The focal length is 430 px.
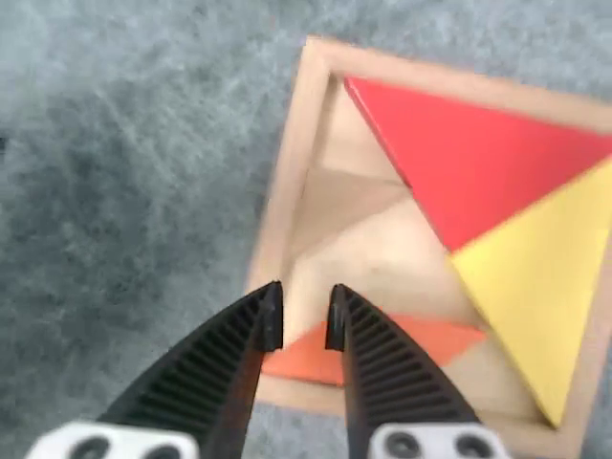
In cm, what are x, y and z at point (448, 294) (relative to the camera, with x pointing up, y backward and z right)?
(-2.4, -14.9, 5.0)

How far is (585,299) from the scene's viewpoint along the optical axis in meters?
0.143

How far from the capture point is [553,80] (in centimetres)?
14.8

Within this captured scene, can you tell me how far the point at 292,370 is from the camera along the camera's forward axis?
5.76 inches

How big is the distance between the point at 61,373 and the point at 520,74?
18.4cm

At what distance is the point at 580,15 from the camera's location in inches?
5.81

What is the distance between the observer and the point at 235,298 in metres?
0.149

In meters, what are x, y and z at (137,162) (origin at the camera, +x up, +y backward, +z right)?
(0.021, -0.145, -0.055)

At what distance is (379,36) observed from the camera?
0.146 m

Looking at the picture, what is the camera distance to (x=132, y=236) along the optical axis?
0.146 m

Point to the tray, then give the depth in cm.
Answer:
(288, 183), 14.4 cm

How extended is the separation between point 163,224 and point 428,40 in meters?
0.108

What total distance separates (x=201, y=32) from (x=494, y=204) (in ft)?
0.368

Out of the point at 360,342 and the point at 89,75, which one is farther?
the point at 89,75

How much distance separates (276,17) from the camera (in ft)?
0.477

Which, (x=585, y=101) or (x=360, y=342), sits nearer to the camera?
(x=360, y=342)

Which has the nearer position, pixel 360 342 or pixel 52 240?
pixel 360 342

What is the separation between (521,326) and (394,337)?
6.2cm
